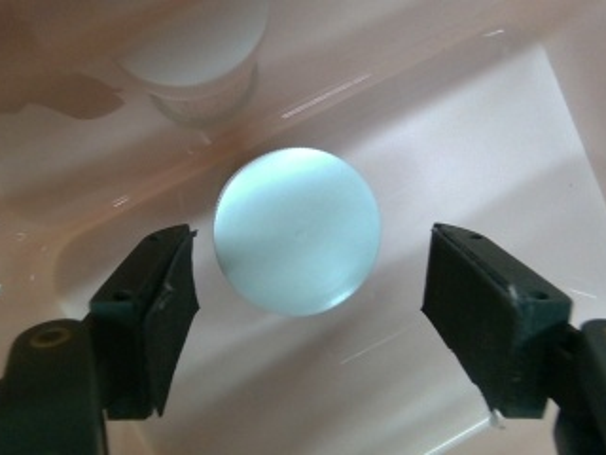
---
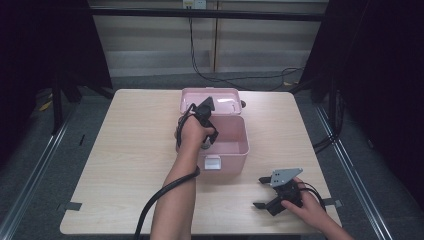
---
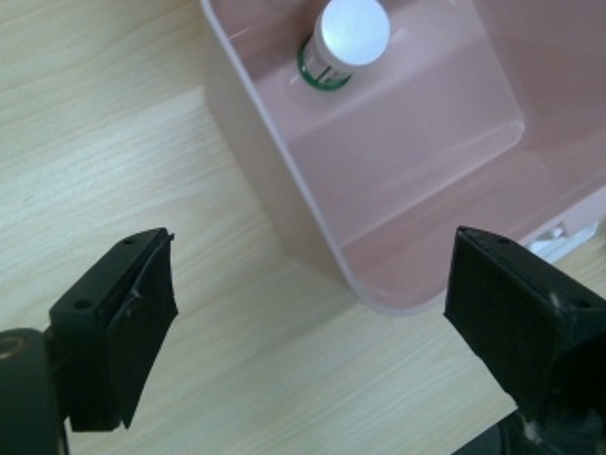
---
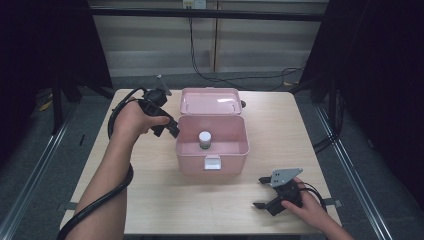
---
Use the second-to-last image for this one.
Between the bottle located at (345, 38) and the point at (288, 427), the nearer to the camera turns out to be the bottle located at (345, 38).
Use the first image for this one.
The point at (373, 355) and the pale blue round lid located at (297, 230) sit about 8.8 centimetres from each other.
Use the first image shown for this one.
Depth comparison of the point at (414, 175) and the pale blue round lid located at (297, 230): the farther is the point at (414, 175).
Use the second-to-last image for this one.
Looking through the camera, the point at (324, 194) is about 28.4 centimetres away.
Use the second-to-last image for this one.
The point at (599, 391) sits 7.2 centimetres from the camera.
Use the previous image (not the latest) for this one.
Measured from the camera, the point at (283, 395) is 28.2 centimetres away.
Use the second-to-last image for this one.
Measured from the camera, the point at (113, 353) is 6.5 centimetres away.
